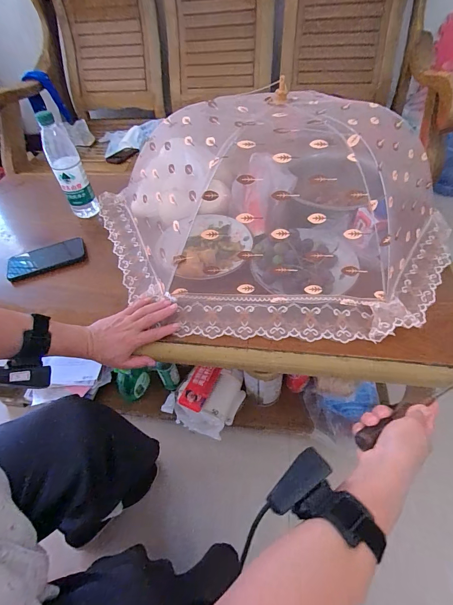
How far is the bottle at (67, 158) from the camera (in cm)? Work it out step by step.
Endpoints: (40, 112), (92, 217)
Physical size ~ 26.6 cm
Size in the image = sqrt((92 - 40)**2 + (217 - 112)**2) = 117 px
Focal length ~ 310 px
Depth = focal length * physical size / size in the image = 310 * 26.6 / 117 = 70.5 cm
